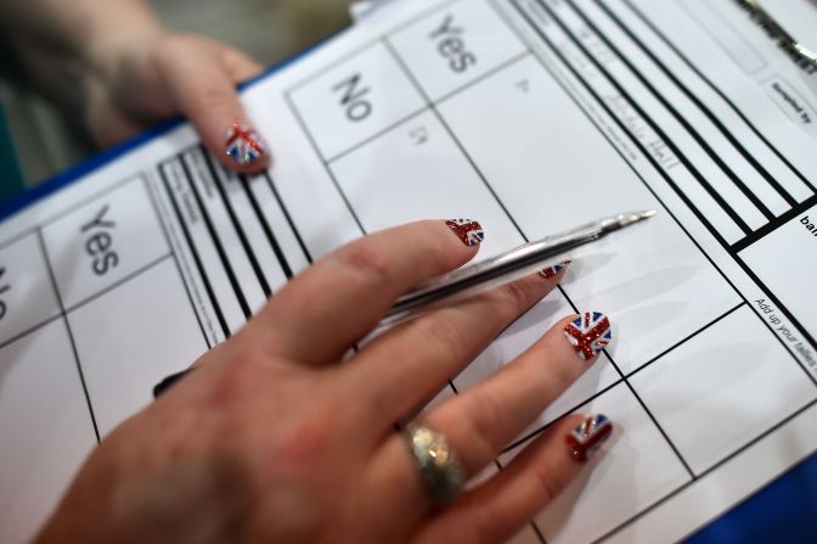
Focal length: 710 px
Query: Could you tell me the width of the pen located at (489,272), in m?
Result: Somewhere near 0.007 meters.
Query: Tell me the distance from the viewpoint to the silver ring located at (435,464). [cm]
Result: 16.6 centimeters or so.
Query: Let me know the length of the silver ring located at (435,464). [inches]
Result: Around 0.8 inches, longest side.
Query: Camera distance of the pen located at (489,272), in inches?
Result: About 7.2 inches.
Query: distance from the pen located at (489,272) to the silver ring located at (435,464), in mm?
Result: About 50 millimeters apart.
